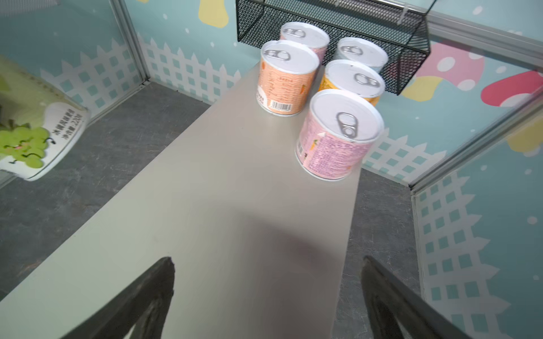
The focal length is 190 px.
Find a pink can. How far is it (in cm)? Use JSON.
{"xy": [344, 125], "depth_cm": 18.2}
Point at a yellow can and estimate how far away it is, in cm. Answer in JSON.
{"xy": [348, 75], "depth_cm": 23.7}
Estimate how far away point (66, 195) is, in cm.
50.3
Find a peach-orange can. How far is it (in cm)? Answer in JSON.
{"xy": [289, 62], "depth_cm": 23.4}
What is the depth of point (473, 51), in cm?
42.7
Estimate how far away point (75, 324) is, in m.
0.123
